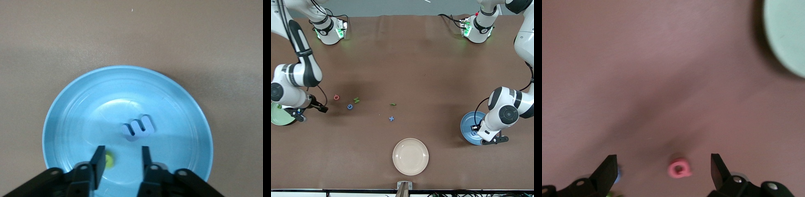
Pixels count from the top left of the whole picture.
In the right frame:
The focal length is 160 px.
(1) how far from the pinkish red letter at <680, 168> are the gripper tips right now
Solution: 12 centimetres
